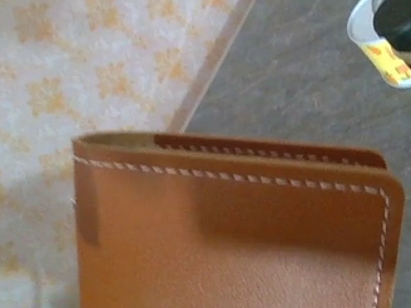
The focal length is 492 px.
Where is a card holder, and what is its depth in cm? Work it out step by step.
Position in the image: (238, 266)
Edges: (80, 298), (392, 298)
Apparent span = 392 - 80 = 312 px
Physical span ≈ 7.5 cm
Depth = focal length × physical span / apparent span = 492 × 7.5 / 312 = 11.8 cm
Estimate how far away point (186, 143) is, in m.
0.121
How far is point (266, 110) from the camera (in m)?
0.572
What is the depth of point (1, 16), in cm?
59.9
